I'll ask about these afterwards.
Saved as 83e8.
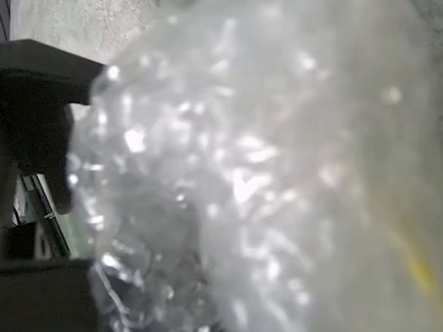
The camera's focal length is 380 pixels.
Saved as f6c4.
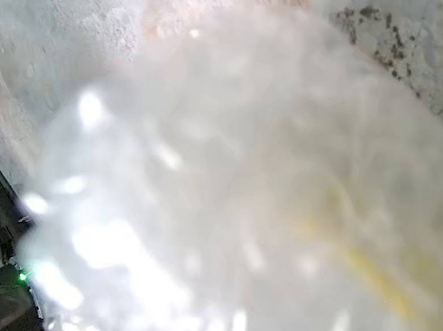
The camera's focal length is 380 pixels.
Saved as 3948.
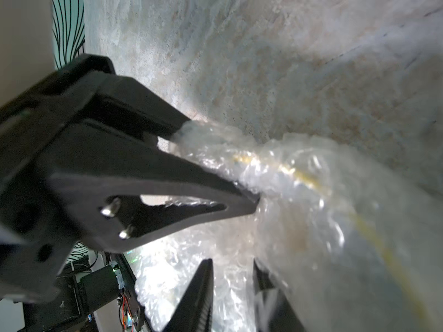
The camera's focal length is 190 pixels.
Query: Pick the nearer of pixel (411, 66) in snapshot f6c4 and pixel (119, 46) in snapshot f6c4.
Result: Pixel (411, 66) in snapshot f6c4.
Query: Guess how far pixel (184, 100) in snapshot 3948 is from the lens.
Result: 182 millimetres.
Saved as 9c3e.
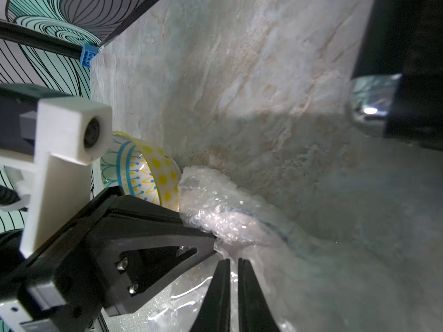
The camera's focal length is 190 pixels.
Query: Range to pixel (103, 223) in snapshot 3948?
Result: 78 millimetres.
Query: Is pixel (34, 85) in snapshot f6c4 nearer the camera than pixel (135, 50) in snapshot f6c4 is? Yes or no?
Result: No.
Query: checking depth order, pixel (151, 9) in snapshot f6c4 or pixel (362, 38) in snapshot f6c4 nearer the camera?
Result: Pixel (362, 38) in snapshot f6c4.
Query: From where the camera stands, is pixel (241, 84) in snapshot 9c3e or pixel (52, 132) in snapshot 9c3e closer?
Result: Pixel (52, 132) in snapshot 9c3e.
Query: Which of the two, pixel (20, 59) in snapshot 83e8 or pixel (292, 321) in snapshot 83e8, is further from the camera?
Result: Pixel (20, 59) in snapshot 83e8.
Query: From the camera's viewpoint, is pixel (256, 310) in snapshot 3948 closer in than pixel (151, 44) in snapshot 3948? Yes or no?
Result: Yes.
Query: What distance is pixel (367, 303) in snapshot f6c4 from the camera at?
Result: 80 millimetres.
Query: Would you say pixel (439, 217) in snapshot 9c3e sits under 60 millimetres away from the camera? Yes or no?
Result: No.
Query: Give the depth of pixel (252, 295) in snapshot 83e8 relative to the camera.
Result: 67 millimetres.
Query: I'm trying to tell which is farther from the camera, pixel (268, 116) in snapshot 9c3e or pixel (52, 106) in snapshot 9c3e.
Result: Pixel (268, 116) in snapshot 9c3e.
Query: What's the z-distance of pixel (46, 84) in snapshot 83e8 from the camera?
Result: 124 millimetres.
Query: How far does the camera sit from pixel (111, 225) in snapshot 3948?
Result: 80 millimetres.
